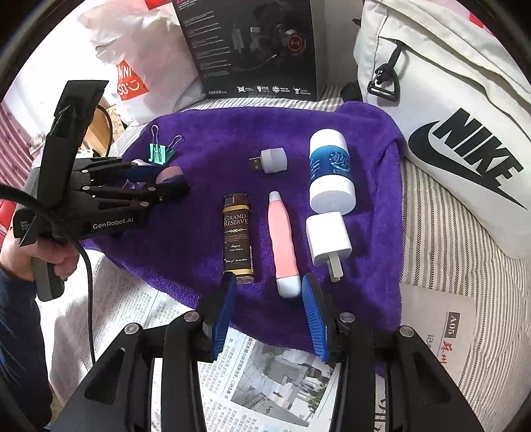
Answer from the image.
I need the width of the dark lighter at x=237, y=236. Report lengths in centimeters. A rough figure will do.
~2 centimeters
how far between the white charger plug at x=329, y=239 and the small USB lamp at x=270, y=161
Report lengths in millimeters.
~94 millimeters
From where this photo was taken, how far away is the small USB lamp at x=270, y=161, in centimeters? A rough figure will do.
~18 centimeters
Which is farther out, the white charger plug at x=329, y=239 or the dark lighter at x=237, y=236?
the dark lighter
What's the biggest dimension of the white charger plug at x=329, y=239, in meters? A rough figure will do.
~0.05 meters
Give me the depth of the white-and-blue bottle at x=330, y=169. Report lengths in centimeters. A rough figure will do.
~14 centimeters
